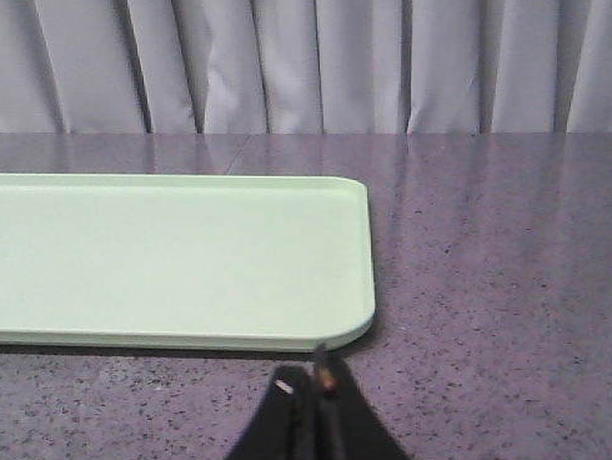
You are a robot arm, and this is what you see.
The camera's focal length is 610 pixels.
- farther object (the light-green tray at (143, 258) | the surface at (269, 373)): the light-green tray at (143, 258)
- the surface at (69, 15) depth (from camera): 71.5 centimetres
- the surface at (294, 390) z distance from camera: 9.9 centimetres
